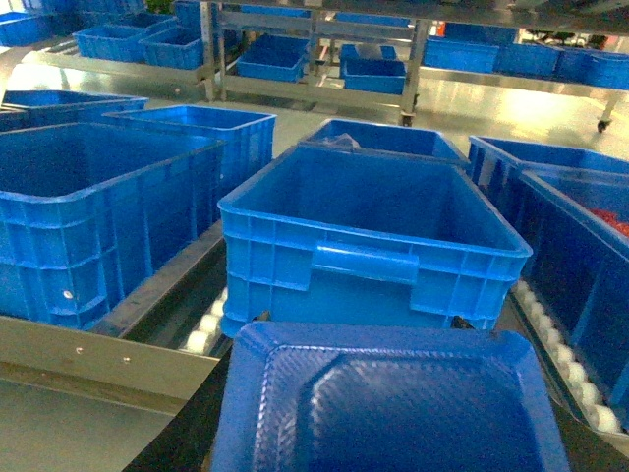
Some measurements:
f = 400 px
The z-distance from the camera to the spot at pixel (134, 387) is 444 mm.
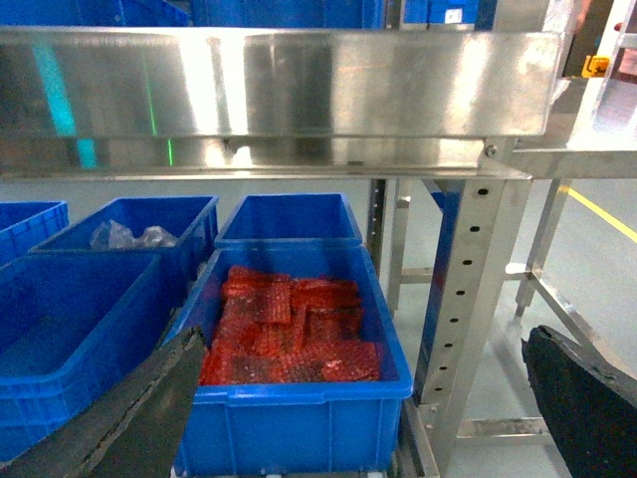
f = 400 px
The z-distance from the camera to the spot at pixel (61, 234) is 1012 mm.
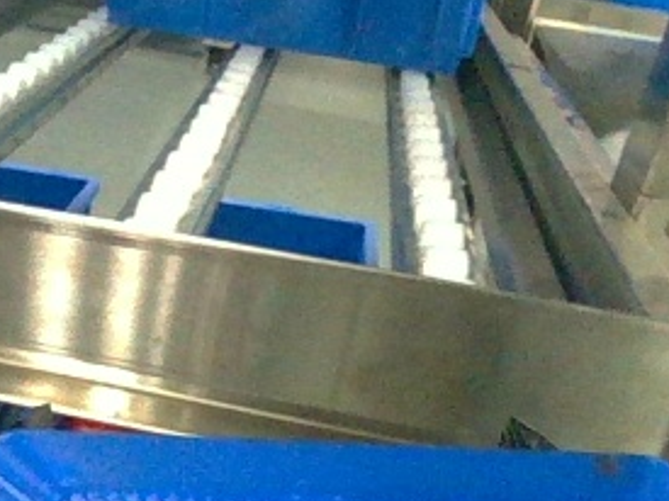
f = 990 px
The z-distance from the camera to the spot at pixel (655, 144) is 512 mm.
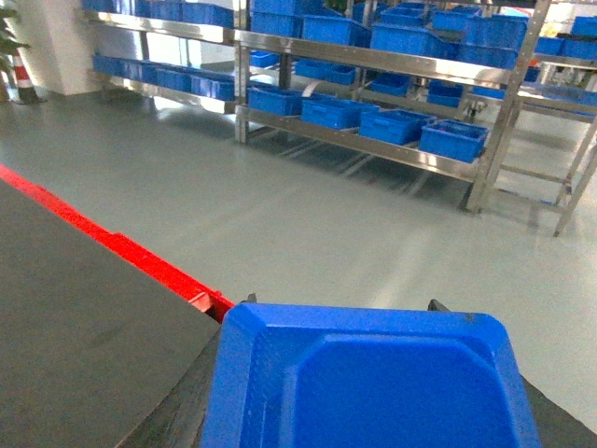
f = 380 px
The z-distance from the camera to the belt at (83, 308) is 473 mm.
